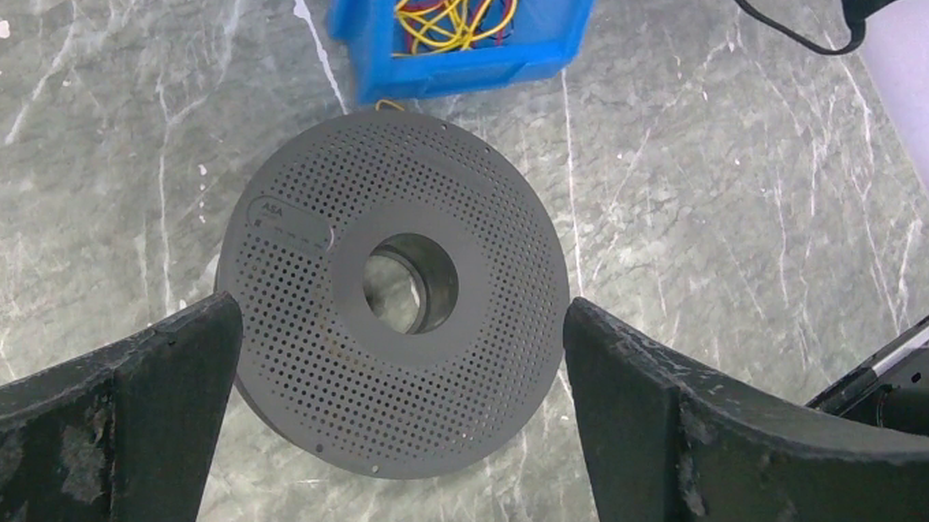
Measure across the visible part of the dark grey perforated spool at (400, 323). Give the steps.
Physical span ≈ 19.6 cm
Endpoints: (356, 113), (432, 474)
Apparent span = √((432 − 356)² + (474 − 113)²) = 369 px
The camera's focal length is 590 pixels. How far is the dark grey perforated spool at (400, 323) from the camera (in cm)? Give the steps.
Depth = focal length × physical span / apparent span = 590 × 19.6 / 369 = 31.3 cm
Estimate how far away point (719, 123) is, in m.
0.54
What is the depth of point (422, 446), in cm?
30.0
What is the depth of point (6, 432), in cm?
6.6
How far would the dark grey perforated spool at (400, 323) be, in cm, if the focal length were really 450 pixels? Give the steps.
Depth = focal length × physical span / apparent span = 450 × 19.6 / 369 = 23.9 cm
